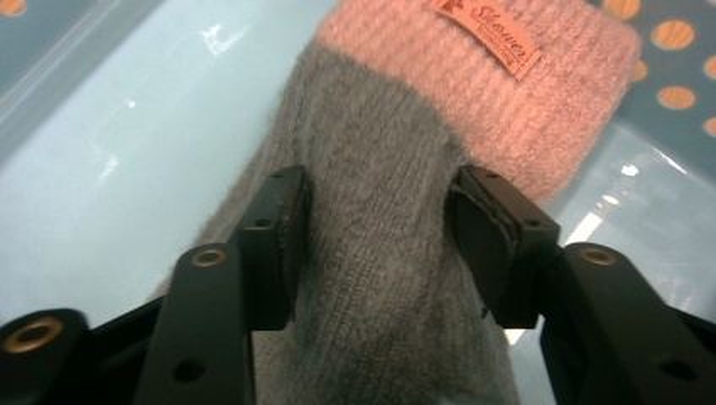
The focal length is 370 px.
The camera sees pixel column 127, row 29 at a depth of 15.2 cm.
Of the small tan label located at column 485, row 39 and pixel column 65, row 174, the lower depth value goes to the small tan label located at column 485, row 39.
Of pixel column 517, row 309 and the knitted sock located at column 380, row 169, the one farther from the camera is the knitted sock located at column 380, row 169.
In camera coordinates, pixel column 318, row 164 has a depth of 10.2 cm.
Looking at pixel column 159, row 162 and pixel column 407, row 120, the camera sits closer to pixel column 407, row 120.
